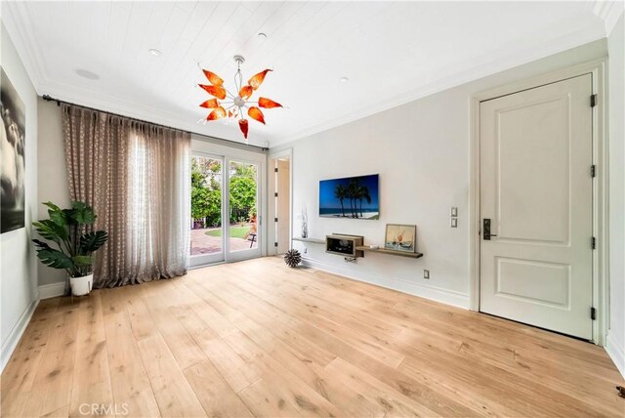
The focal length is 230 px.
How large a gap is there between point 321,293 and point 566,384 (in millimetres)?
2313

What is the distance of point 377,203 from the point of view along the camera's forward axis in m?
3.55

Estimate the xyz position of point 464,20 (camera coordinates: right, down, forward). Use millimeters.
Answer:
(1349, -1679, 2059)

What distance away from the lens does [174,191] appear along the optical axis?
13.3 ft

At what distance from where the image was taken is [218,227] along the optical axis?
4812mm

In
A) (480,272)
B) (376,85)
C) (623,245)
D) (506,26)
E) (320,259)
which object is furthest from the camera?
(320,259)

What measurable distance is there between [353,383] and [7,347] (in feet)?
8.93

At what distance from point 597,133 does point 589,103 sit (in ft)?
0.96

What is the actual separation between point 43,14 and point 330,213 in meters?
3.88

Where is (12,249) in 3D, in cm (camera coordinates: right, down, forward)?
(-273, 37, 210)

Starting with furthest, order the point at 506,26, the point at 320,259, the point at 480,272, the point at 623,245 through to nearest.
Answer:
the point at 320,259
the point at 480,272
the point at 506,26
the point at 623,245

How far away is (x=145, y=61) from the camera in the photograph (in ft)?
8.58

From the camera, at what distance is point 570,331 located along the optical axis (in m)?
2.16

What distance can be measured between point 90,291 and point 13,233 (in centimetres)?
140

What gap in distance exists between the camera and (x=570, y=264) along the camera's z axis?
2170 mm

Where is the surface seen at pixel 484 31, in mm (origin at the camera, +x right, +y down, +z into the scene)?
(1636, -1682, 2199)

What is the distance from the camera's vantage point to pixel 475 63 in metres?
2.61

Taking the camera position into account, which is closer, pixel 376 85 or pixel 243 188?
pixel 376 85

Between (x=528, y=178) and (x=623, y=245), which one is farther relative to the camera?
(x=528, y=178)

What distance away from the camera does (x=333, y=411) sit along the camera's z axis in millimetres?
1378

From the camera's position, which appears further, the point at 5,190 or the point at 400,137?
the point at 400,137

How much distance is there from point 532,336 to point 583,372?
48 centimetres

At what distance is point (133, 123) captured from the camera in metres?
3.67
